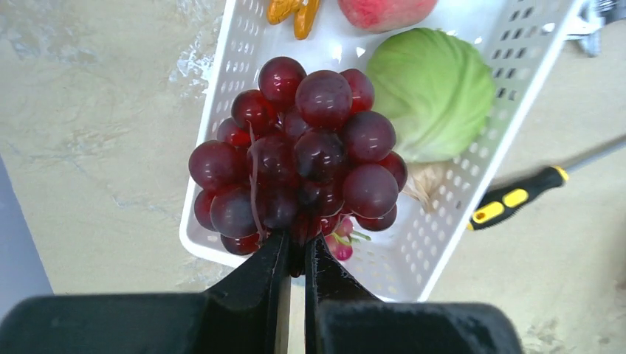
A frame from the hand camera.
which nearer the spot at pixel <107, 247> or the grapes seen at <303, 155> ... The grapes seen at <303, 155>
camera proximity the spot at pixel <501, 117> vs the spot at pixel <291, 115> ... The spot at pixel <291, 115>
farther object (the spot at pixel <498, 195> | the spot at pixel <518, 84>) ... The spot at pixel <498, 195>
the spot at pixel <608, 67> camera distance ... 28.3 cm
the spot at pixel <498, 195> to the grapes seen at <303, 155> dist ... 26.2 cm
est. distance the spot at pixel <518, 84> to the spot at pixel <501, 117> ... 2.4 cm
